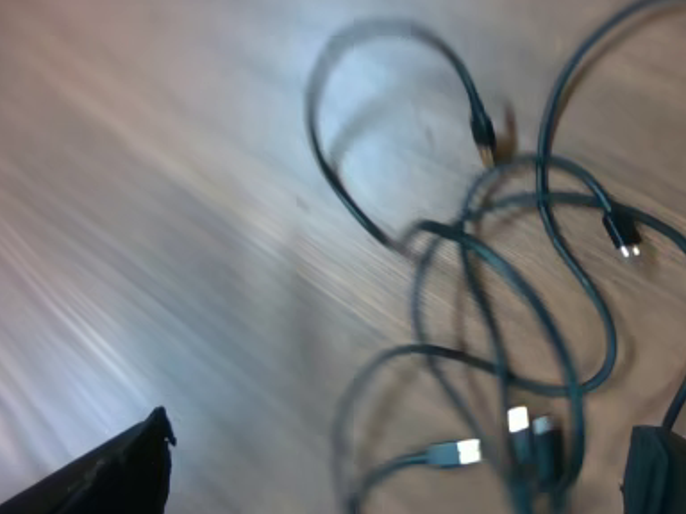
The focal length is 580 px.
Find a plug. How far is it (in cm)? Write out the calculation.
Pixel: (622, 232)
Edge pixels: (613, 211), (636, 256)
Size in the image = sqrt((636 - 613)^2 + (256 - 211)^2) = 51 px
True size ≈ 2.8 cm
Distance = focal length * true size / size in the image = 580 * 2.8 / 51 = 31.8 cm
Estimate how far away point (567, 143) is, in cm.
34.6
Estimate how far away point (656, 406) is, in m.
0.313
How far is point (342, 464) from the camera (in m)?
0.368
